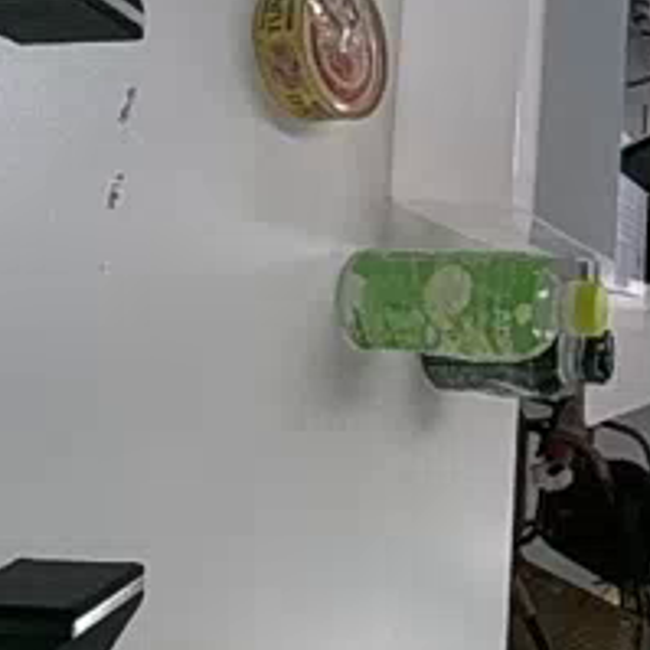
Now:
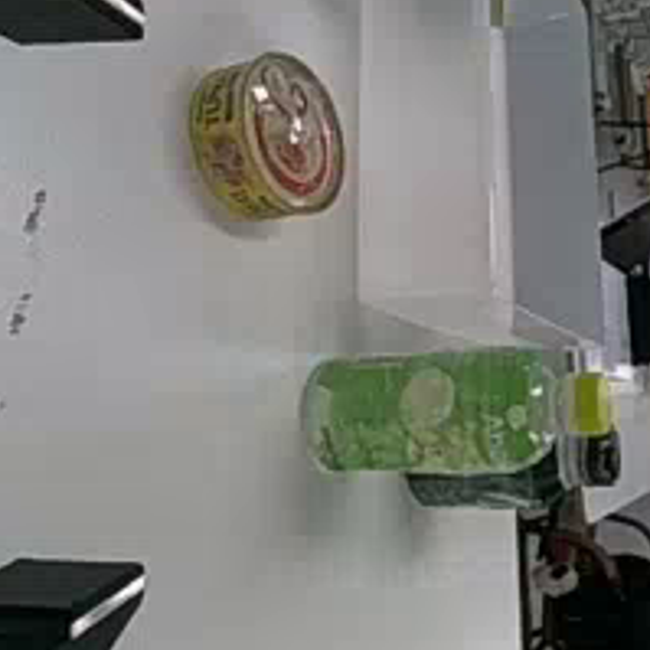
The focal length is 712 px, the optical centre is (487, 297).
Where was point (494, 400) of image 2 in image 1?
[506, 297]
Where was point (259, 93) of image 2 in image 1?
[316, 5]
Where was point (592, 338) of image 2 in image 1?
[605, 252]
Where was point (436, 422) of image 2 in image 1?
[453, 312]
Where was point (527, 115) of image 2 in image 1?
[563, 30]
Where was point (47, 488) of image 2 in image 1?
[135, 336]
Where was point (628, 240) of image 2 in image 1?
out of view
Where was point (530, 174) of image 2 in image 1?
[561, 90]
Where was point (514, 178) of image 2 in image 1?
[545, 92]
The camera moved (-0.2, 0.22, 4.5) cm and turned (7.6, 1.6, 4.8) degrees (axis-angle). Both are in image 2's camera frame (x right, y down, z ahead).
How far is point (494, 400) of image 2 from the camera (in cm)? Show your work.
Same point in image 1: (506, 297)
Lens distortion: small
Corrected for the turn = (506, 297) rotated by (-7.6, -1.6, -4.8) degrees = (490, 391)
Parallax in y = 391 - 400 = -9 px, too small to triangulate
Estimated depth ≈ 32.9 cm
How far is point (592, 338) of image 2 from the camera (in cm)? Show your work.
Same point in image 1: (605, 252)
Lens distortion: small
Corrected for the turn = (605, 252) rotated by (-7.6, -1.6, -4.8) degrees = (584, 338)
Parallax in x = 584 - 592 = -8 px, too small to triangulate
Estimated depth ≈ 62.8 cm
